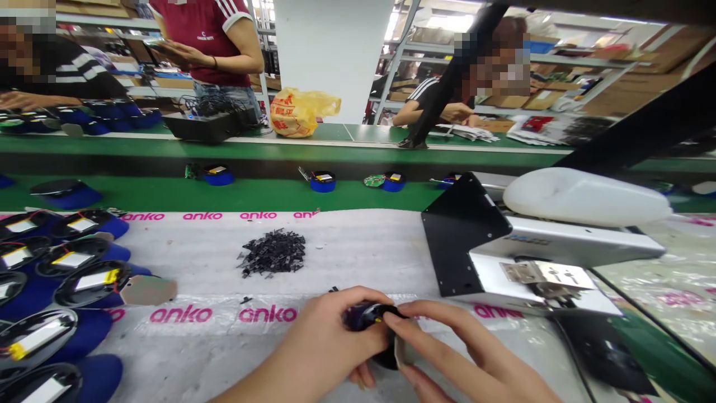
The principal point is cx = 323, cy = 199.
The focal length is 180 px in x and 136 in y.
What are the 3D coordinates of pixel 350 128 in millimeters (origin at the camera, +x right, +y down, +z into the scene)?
(265, -916, 1690)

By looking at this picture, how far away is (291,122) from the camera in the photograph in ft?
1.972

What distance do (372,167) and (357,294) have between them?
65.2cm

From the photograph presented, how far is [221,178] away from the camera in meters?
0.397

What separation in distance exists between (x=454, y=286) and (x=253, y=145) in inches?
27.36

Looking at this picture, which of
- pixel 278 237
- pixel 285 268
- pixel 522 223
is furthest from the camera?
pixel 278 237

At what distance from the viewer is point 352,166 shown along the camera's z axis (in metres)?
0.732

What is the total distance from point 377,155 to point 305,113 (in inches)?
12.81

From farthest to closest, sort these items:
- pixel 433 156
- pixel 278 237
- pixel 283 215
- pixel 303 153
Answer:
pixel 433 156
pixel 303 153
pixel 283 215
pixel 278 237

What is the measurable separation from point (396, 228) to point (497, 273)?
13.5 cm

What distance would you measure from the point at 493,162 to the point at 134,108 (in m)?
1.451

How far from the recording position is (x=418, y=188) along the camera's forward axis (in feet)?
1.472

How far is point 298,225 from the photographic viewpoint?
0.308 meters

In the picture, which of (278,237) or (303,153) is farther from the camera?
(303,153)

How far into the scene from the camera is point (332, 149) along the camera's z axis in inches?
25.26

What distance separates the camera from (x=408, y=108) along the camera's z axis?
85.0 centimetres

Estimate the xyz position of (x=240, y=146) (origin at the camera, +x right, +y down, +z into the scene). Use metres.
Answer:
(-0.290, -0.251, 0.612)

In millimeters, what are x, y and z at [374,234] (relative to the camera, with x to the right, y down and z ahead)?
(87, 76, 292)

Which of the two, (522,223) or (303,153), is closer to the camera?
(522,223)

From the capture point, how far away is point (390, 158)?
2.262 ft

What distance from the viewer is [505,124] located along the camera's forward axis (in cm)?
176.2

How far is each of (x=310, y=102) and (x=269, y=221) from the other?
0.553 m
